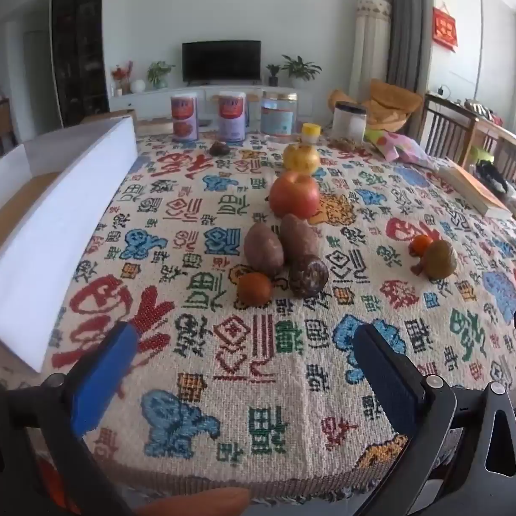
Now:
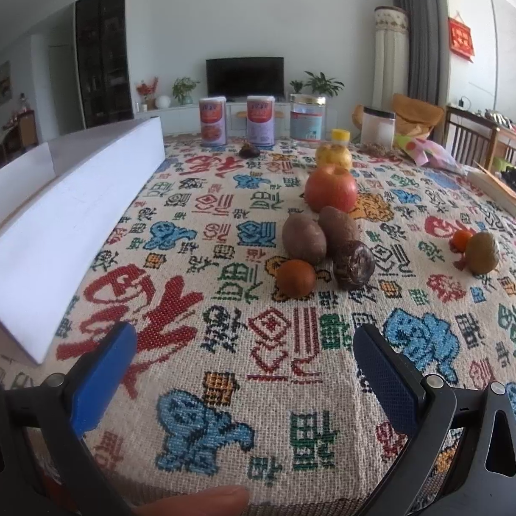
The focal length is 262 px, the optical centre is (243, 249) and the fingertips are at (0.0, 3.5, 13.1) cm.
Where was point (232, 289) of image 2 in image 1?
[199, 298]
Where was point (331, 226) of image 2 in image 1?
[289, 237]
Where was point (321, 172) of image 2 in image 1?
[284, 180]
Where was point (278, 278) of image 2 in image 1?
[239, 287]
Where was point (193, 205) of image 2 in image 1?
[164, 211]
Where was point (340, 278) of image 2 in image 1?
[294, 289]
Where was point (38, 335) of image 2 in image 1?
[34, 347]
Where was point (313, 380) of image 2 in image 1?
[267, 380]
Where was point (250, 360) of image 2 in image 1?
[215, 362]
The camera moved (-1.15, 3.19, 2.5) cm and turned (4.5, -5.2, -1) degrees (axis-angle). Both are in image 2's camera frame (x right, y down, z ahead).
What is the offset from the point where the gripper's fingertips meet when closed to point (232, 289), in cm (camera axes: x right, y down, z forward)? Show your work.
Same point in image 1: (199, 298)
Lens distortion: small
Without the rotation = (199, 298) rotated by (-4.5, 5.2, 1) degrees = (222, 318)
Shift in y = 318 - 289 = 29 px
Pixels from centre = 318 - 249 = 69 px
Depth = (focal length × move down - pixels from centre × move ahead) / shift = (262 × 3.19 - 69 × 2.5) / 29 = (835.78 - 172.5) / 29 = 663.28 / 29 = 22.9 cm
Right of the camera = (x - centre x) × depth / focal length = (232 - 243) × 22.9 / 262 = -1.0 cm
Down from the camera = (y - centre y) × depth / focal length = (289 - 249) × 22.9 / 262 = 3.5 cm
From the fingertips = (right, down, depth) - fingertips = (-1.0, 3.5, 22.9) - (0.0, 3.5, 13.1) = (-1.0, 0.0, 9.8) cm
Between the fingers? no
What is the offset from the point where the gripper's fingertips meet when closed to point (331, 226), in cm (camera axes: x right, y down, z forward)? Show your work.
Same point in image 1: (289, 237)
Lens distortion: small
Without the rotation = (289, 237) rotated by (-4.5, 5.2, 1) degrees = (314, 259)
Shift in y = 259 - 226 = 33 px
Pixels from centre = 259 - 249 = 10 px
Depth = (focal length × move down - pixels from centre × move ahead) / shift = (262 × 3.19 - 10 × 2.5) / 33 = (835.78 - 25) / 33 = 810.78 / 33 = 24.6 cm
Right of the camera ≈ 8.6 cm
Down from the camera ≈ -2.3 cm
From the fingertips = (right, down, depth) - fingertips = (8.6, -2.3, 24.6) - (0.0, 3.5, 13.1) = (8.6, -5.8, 11.5) cm
Between the fingers? no
